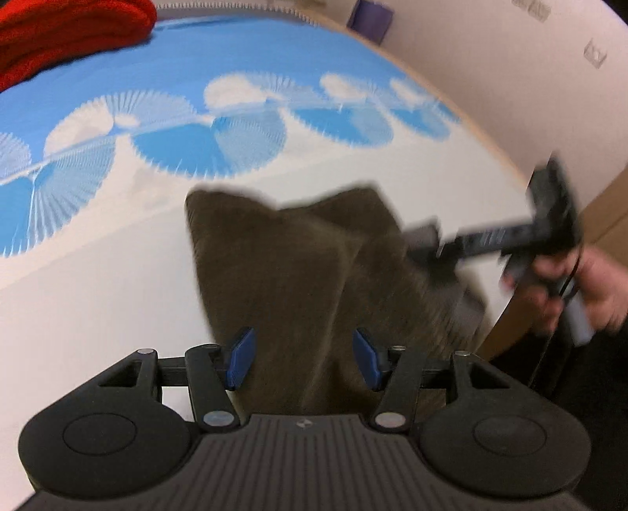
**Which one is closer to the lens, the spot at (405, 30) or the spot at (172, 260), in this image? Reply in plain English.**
Measured from the camera, the closer of the spot at (405, 30) and the spot at (172, 260) is the spot at (172, 260).

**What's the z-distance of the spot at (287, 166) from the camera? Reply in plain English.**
From the look of it, the spot at (287, 166) is 39.4 centimeters from the camera.

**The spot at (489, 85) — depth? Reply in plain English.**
The distance from the camera to the spot at (489, 85) is 93.1 centimeters.

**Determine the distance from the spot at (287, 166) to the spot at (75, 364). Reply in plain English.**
The vector from the spot at (287, 166) to the spot at (75, 364) has a length of 35.3 centimeters.

